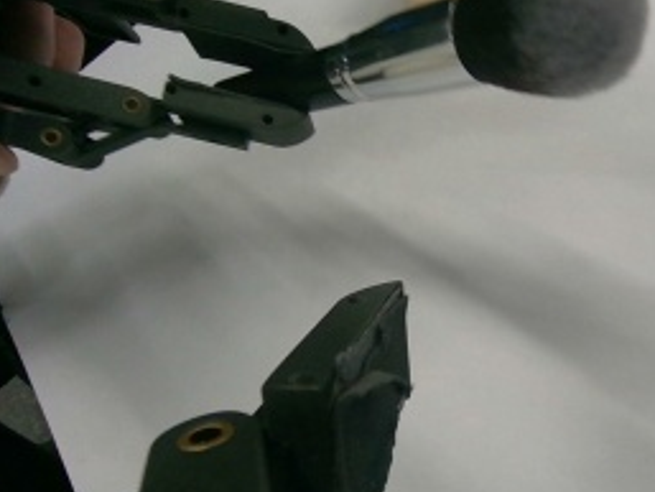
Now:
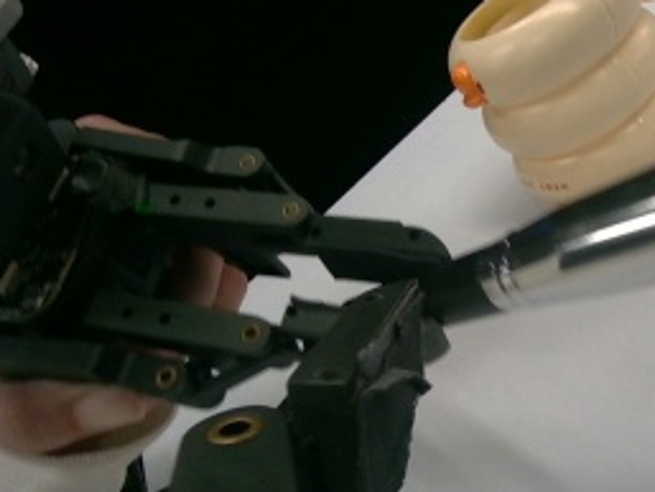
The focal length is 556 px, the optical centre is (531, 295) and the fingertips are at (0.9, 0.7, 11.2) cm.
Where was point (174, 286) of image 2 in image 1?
[10, 33]
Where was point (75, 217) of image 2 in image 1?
out of view
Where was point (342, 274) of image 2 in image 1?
[210, 54]
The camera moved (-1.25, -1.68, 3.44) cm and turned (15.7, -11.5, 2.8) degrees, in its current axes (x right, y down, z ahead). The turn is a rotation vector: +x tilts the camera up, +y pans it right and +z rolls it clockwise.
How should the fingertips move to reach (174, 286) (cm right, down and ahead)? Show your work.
In image 1: (10, 33)
Lens distortion: small
With the camera's turn undone = (10, 33) rotated by (-15.7, 11.5, -2.8) degrees = (209, 242)
Shift in y = 242 - 286 = -44 px
Pixels from centre = 242 - 295 = -53 px
Depth = (focal length * move down - pixels from centre * move ahead) / shift = (556 * (-1.68) - (-53) * 3.44) / (-44) = (-934.08 - (-182.32)) / (-44) = -751.76 / (-44) = 17.1 cm
Right of the camera = (x - centre x) * depth / focal length = (174 - 531) * 17.1 / 556 = -11.0 cm
Down from the camera = (y - centre y) * depth / focal length = (286 - 295) * 17.1 / 556 = -0.3 cm
From the fingertips = (right, down, depth) - fingertips = (-11.0, -0.3, 17.1) - (0.9, 0.7, 11.2) = (-11.9, -1.0, 5.9) cm
Between the fingers? no
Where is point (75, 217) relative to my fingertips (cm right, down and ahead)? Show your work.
In image 1: out of view, so can't triangulate
Depth: about 14.7 cm
Right of the camera = (x - centre x) * depth / focal length = (75 - 531) * 14.7 / 556 = -12.1 cm
Down from the camera = (y - centre y) * depth / focal length = (217 - 295) * 14.7 / 556 = -2.1 cm
From the fingertips = (right, down, depth) - fingertips = (-12.1, -2.1, 14.7) - (0.9, 0.7, 11.2) = (-13.0, -2.8, 3.5) cm
Between the fingers? no
